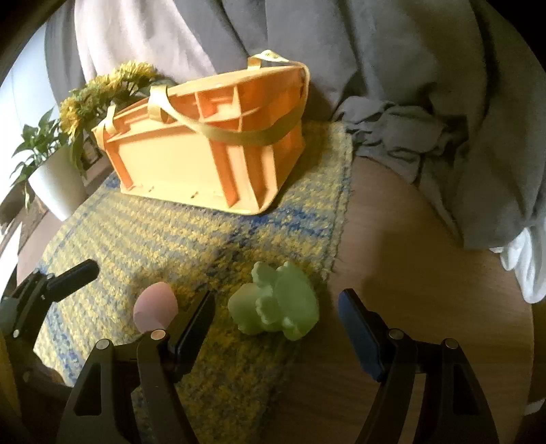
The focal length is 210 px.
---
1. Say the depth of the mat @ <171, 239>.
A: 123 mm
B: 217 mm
B
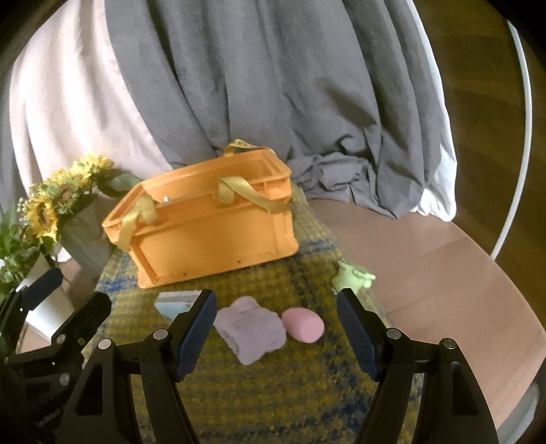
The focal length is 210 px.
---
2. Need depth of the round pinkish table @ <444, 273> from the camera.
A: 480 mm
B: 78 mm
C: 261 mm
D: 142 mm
C
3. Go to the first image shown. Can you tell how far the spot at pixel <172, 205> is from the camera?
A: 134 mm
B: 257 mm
B
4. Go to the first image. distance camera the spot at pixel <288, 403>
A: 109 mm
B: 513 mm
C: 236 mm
A
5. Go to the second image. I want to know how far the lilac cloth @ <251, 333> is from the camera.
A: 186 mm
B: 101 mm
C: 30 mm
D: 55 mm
A
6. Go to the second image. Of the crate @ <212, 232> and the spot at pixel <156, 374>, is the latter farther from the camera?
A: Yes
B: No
B
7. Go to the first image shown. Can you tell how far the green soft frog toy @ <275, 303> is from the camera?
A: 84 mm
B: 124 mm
B
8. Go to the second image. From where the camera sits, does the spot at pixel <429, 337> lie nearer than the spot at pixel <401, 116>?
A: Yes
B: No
A
